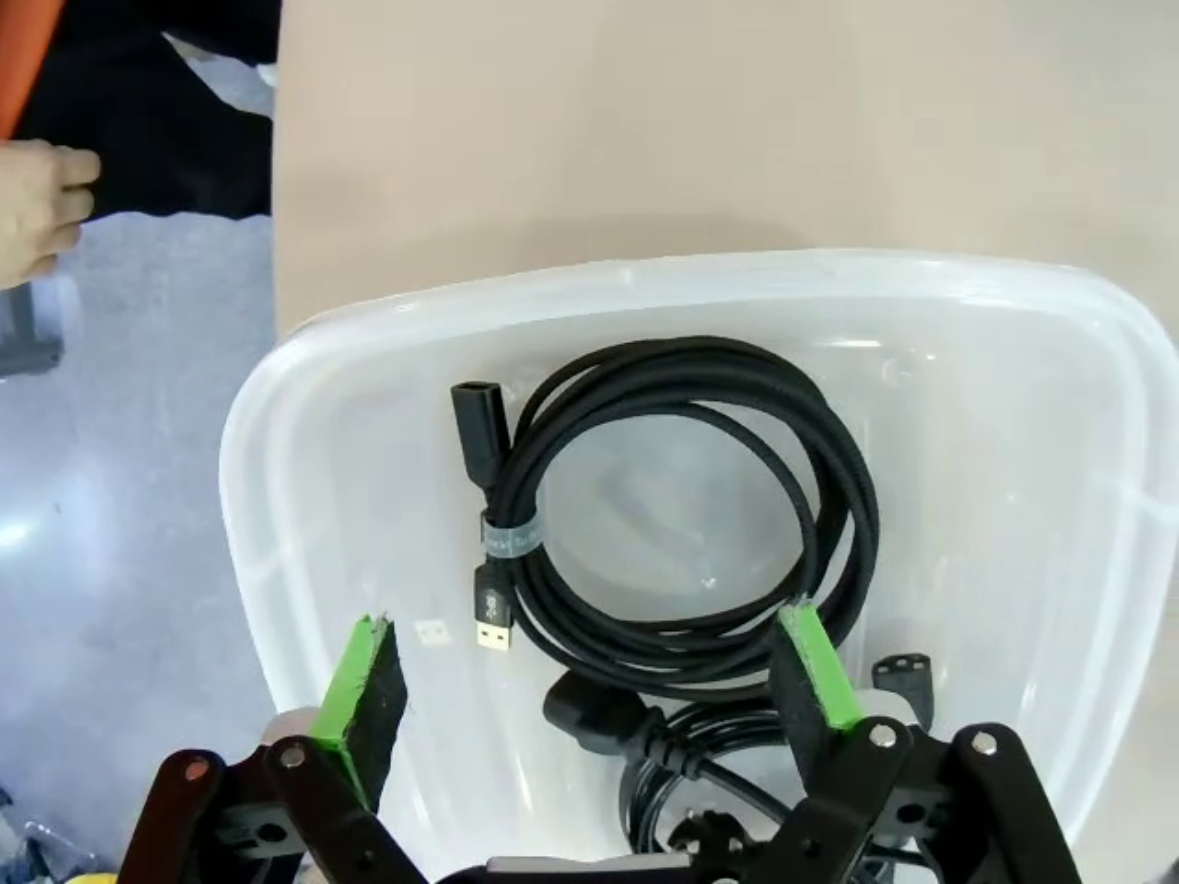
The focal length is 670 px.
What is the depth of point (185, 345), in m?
1.182
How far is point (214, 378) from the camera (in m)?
1.197
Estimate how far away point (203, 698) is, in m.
1.471
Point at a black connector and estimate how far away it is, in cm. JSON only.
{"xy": [476, 400], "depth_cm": 20.1}
